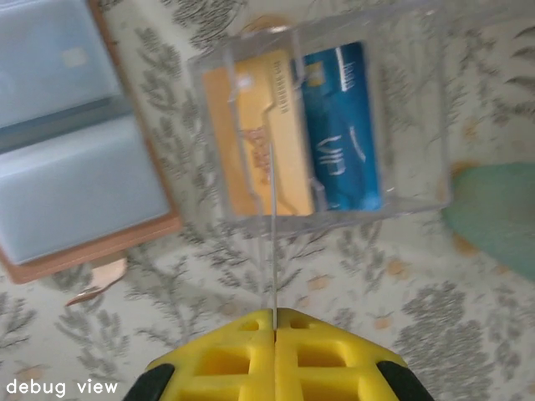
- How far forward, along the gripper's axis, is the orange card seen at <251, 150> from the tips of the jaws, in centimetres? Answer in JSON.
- {"answer_cm": 10.9}
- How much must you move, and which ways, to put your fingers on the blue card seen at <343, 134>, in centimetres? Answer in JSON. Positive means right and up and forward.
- {"right_cm": 3.8, "up_cm": 3.1, "forward_cm": 9.9}
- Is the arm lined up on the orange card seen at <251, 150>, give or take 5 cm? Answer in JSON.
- {"answer": true}
